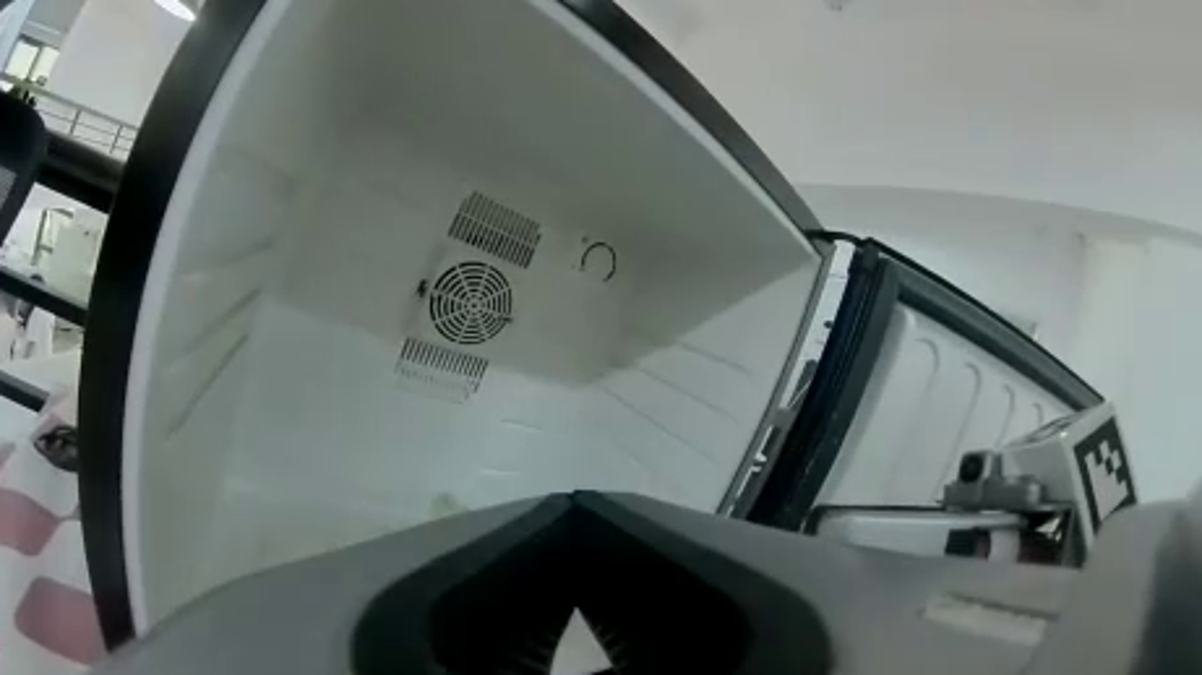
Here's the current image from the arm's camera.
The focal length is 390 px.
Tell me the width of the round fan grille in the real world. -> 85 mm
